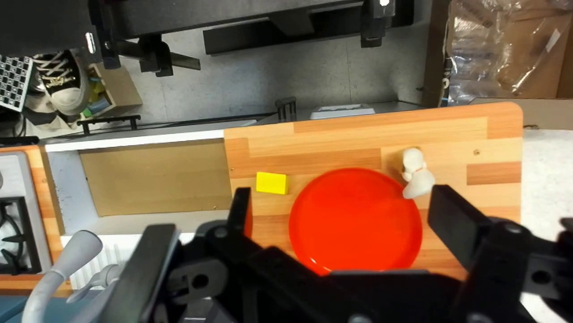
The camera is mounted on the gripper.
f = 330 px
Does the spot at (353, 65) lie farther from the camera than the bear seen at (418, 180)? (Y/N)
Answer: Y
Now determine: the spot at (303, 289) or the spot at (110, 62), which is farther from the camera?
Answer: The spot at (110, 62) sits farther back.
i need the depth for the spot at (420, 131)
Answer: Roughly 44.4 cm from the viewpoint.
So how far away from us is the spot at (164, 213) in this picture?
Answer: Its depth is about 64.0 cm.
